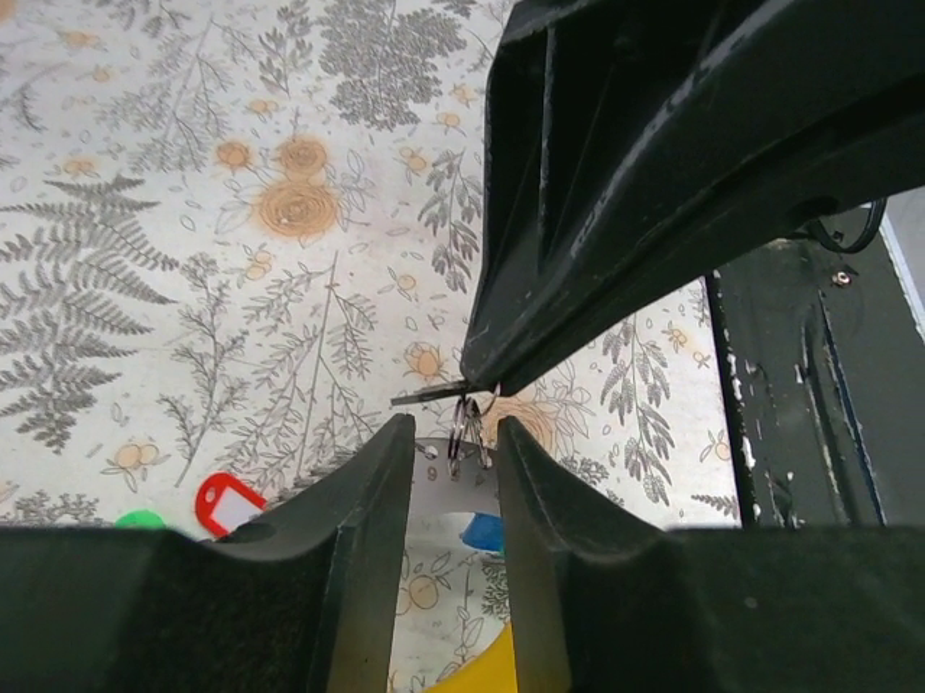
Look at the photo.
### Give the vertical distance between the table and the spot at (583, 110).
Measured up from the table, the spot at (583, 110) is at 168 mm.

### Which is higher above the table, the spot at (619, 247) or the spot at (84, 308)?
The one that's higher is the spot at (619, 247).

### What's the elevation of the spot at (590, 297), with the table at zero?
Measured up from the table, the spot at (590, 297) is at 151 mm.

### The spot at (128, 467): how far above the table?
Relative to the table, the height of the spot at (128, 467) is 0 mm.

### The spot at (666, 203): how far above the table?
Relative to the table, the height of the spot at (666, 203) is 175 mm.

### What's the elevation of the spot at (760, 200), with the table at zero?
Measured up from the table, the spot at (760, 200) is at 178 mm.

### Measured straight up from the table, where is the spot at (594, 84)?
The spot at (594, 84) is 172 mm above the table.

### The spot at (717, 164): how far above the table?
The spot at (717, 164) is 184 mm above the table.

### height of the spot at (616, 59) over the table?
Measured up from the table, the spot at (616, 59) is at 176 mm.

